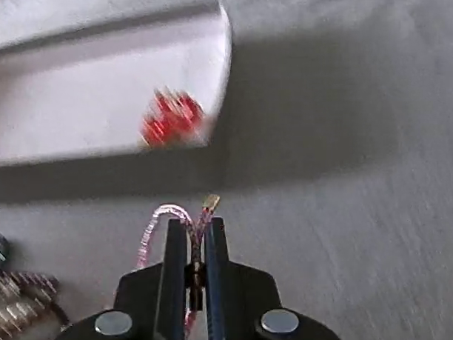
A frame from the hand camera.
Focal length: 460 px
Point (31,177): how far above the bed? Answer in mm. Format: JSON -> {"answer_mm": 23}
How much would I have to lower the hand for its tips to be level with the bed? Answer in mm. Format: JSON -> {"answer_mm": 73}
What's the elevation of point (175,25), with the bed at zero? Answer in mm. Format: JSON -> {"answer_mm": 22}
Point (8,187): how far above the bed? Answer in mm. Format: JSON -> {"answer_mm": 16}
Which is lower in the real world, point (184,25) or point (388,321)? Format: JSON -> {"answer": "point (388,321)"}
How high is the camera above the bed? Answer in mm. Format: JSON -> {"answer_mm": 176}
